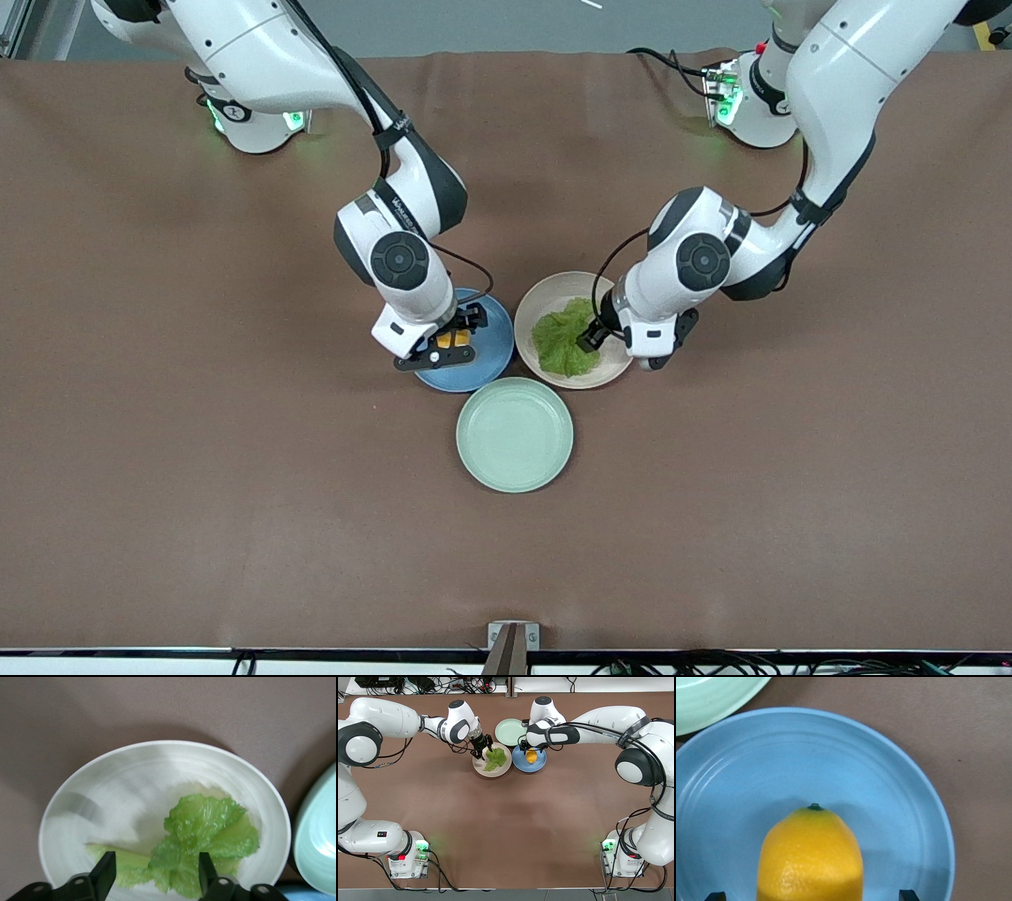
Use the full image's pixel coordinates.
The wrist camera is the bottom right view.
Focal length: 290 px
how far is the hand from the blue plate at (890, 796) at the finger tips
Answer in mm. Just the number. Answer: 73
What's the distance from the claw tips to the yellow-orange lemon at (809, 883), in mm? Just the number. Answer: 27
